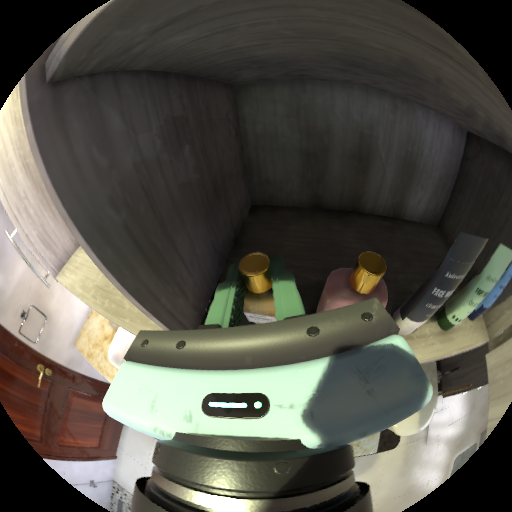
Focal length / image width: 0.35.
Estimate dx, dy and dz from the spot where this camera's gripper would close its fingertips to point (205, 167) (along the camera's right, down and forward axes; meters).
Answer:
(-0.058, -0.110, 0.023)

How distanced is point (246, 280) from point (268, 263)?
0.070 ft

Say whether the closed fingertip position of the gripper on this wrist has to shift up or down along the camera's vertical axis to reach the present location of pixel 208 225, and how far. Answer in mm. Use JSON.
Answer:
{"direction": "up", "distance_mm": 47}

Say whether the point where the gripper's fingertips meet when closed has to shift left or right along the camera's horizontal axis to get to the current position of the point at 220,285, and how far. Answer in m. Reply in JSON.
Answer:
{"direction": "left", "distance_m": 0.026}

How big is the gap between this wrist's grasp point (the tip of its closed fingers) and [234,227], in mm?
149

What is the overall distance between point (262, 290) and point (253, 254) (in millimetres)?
30

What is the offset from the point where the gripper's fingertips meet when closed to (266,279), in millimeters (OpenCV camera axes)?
(6, 7, -19)

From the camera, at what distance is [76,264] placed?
313 millimetres

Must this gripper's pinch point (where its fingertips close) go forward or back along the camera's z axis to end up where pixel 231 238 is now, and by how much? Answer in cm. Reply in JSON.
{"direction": "forward", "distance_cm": 12.4}

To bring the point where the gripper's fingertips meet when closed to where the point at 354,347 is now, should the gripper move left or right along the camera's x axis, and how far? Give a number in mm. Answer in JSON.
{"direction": "right", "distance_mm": 29}

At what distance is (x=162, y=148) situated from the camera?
107mm

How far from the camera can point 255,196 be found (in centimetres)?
35.5

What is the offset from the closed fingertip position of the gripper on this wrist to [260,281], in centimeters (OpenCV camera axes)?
(0.2, 0.8, -2.1)

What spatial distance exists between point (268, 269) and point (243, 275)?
1.9 cm

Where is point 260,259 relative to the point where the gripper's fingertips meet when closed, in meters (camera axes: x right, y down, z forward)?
(0.002, -0.008, -0.017)

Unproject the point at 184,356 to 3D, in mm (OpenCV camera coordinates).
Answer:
(-26, 37, 54)

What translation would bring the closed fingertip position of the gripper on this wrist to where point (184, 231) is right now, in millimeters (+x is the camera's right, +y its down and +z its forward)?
(-68, -34, 3)

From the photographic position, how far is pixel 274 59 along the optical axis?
0.091 m

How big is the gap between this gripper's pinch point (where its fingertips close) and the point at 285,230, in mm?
163

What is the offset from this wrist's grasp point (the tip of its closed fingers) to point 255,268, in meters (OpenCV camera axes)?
(-0.002, -0.002, -0.022)
